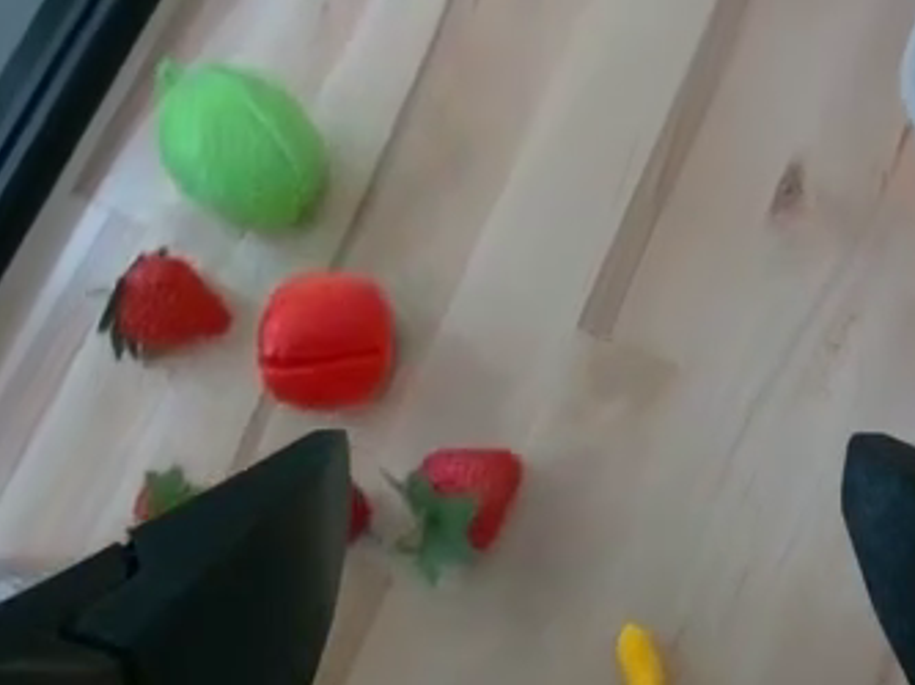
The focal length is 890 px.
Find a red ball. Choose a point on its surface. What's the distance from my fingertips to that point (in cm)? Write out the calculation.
Where the fingertips would meet: pixel (601, 469), depth ≈ 11.0 cm
Red ball: pixel (328, 339), depth ≈ 27.2 cm
Ahead = object depth - fingertip depth = 27.2 - 11.0 = 16.2 cm
Right of the fingertips ≈ -6.8 cm
Down from the fingertips ≈ -1.1 cm
Straight-line distance = √(ahead² + right² + down²) = √(16.2² + (-6.8)² + (-1.1)²) = 17.6 cm
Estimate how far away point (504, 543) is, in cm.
27.6
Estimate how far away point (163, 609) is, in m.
0.063
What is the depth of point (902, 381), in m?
0.262
